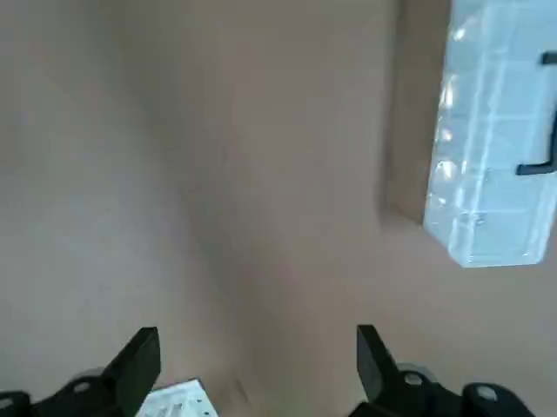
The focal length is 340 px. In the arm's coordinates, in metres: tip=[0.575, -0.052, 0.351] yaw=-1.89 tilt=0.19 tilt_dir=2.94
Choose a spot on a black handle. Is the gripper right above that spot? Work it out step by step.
Black handle: pixel (525, 168)
Spot straight below the gripper: (268, 176)
Gap right in the image ≈ 0.312 m
Gap up in the image ≈ 0.022 m
Image right, in the arm's axes = (cos(yaw), sin(yaw)) = (cos(-1.89), sin(-1.89)) = (-0.314, -0.949)
Image up, in the arm's axes = (-sin(yaw), cos(yaw)) = (0.949, -0.314)
Move = gap right × image right + gap up × image up = 0.312 × (-0.314, -0.949) + 0.022 × (0.949, -0.314) = (-0.077, -0.303) m
Goal = tip + move = (0.575, -0.052) + (-0.077, -0.303) = (0.498, -0.355) m
Length of the move = √((-0.077)² + (-0.303)²) = 0.313 m
Lined up (within 0.02 m)? 0.313 ≥ 0.02, so no
